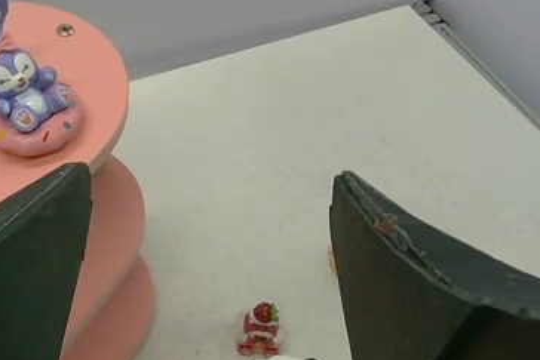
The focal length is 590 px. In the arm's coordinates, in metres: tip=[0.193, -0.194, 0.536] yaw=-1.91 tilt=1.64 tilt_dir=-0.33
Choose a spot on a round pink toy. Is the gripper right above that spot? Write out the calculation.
Round pink toy: pixel (31, 114)
Going straight down, the gripper lands: below the image
Gap right in the image: about -0.105 m
Gap up in the image: about 0.144 m
Image right, in the arm's axes = (cos(yaw), sin(yaw)) = (cos(-1.91), sin(-1.91)) = (-0.333, -0.943)
Image up, in the arm's axes = (-sin(yaw), cos(yaw)) = (0.943, -0.333)
Move = gap right * image right + gap up * image up = -0.105 * (-0.333, -0.943) + 0.144 * (0.943, -0.333) = (0.171, 0.051) m
Target = tip + move = (0.193, -0.194) + (0.171, 0.051) = (0.364, -0.143) m
Length of the move = sqrt(0.171^2 + 0.051^2) = 0.178 m
Lined up (within 0.02 m)? 0.178 >= 0.02, so no
